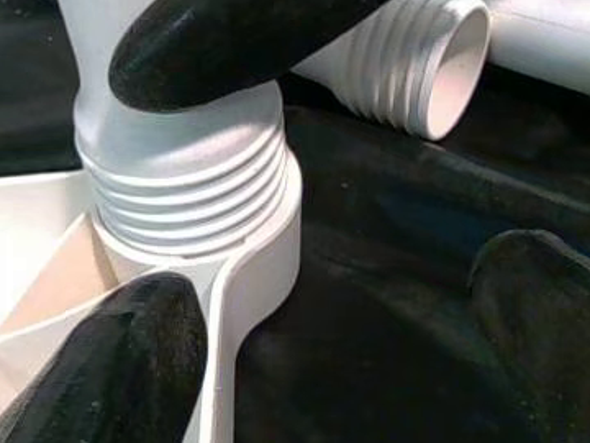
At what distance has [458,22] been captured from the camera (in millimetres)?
216

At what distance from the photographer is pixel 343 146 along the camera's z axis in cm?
24.1

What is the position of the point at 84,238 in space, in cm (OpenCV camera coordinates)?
(-5.9, 0.5, 18.5)

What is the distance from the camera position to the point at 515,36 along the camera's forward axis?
0.782ft

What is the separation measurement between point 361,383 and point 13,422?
13.0cm

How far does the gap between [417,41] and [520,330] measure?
145mm

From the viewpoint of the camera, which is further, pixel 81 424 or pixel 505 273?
pixel 505 273

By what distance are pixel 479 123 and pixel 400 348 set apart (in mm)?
98

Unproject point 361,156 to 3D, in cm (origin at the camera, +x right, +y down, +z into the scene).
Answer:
(2.4, -2.3, 23.8)

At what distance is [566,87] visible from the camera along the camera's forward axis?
0.789 ft

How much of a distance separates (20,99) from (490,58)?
19.1 centimetres

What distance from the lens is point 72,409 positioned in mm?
66

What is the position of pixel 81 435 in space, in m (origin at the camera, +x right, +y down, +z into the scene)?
(-0.020, 0.020, 0.063)

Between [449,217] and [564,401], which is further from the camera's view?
[449,217]

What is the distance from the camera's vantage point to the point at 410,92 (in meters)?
0.221

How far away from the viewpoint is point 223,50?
12.4 cm

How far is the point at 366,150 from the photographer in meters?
0.239

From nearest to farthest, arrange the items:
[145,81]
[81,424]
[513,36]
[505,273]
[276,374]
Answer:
1. [81,424]
2. [505,273]
3. [145,81]
4. [276,374]
5. [513,36]

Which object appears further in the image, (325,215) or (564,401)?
(325,215)

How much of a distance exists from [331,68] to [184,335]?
6.25 inches

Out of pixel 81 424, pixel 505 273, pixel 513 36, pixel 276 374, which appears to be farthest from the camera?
pixel 513 36

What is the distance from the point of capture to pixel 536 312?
89 millimetres

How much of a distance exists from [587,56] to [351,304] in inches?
4.69
